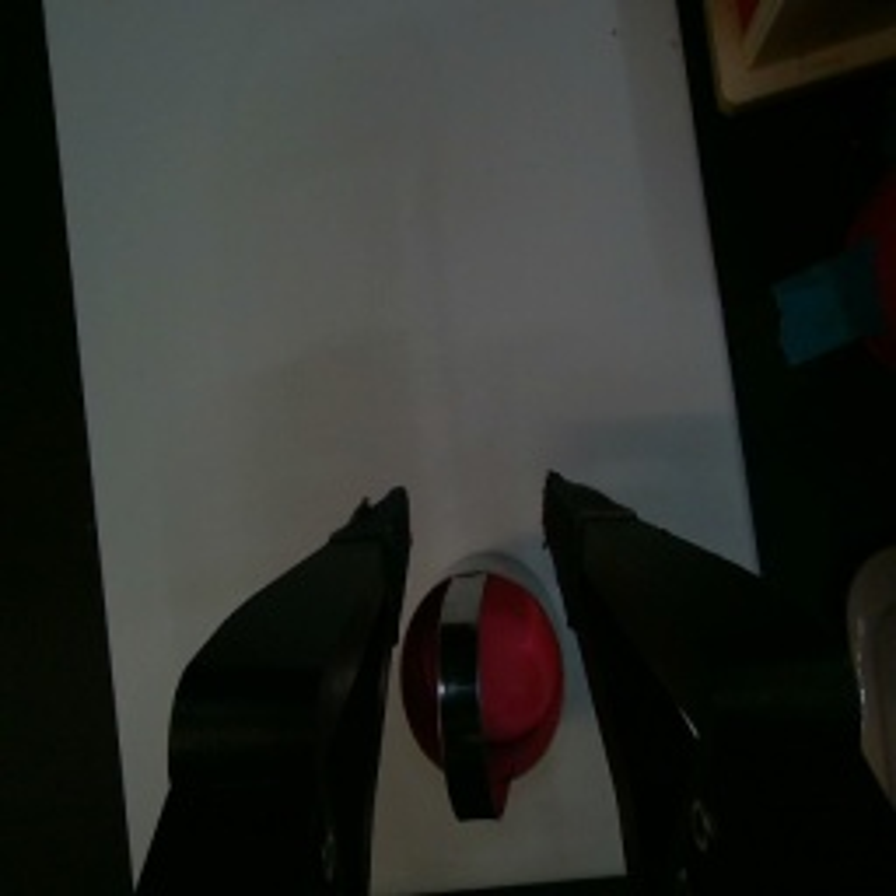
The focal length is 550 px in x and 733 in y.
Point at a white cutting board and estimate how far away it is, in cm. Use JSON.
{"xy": [323, 257], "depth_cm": 21.7}
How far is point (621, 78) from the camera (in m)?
0.196
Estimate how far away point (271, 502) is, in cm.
21.9
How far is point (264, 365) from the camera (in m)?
0.221
